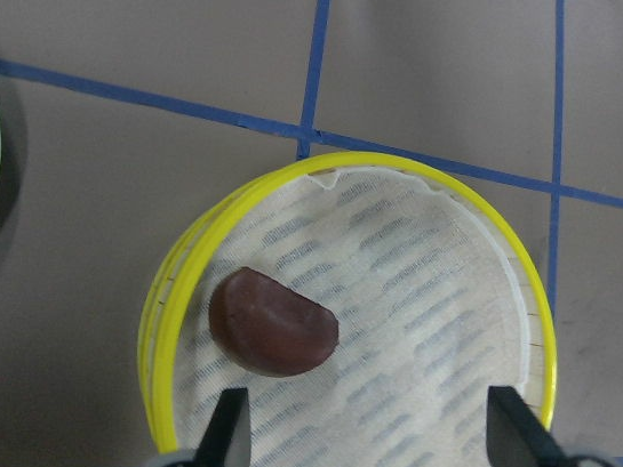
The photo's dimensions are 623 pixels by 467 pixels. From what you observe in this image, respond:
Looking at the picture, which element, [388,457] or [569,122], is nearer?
[388,457]

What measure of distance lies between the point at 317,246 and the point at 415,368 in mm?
93

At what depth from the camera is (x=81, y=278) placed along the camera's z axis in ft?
1.083

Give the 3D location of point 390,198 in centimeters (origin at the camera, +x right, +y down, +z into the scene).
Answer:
(4.5, -2.0, 30.0)

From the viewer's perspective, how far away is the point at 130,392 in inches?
13.22

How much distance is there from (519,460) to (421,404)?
0.187 meters

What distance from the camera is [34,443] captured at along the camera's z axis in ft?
1.037

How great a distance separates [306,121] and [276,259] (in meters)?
0.147

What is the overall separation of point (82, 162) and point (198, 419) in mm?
177

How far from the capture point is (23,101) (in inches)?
12.79

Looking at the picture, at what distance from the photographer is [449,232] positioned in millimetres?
316

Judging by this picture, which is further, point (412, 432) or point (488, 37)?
point (488, 37)

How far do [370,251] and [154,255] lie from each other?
0.142 metres

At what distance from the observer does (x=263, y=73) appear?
0.380m

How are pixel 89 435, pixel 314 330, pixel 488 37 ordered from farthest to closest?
pixel 488 37 → pixel 89 435 → pixel 314 330

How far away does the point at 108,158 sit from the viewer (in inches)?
13.38

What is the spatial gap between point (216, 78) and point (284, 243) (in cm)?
15.2

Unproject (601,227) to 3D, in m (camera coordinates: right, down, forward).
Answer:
(0.271, -0.005, 0.485)

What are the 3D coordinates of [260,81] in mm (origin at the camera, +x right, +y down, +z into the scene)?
(-37, -110, 379)

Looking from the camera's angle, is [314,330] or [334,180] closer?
[314,330]

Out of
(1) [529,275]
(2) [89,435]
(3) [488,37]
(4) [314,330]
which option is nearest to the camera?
(4) [314,330]

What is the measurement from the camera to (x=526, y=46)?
468 millimetres

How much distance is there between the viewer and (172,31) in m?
0.360
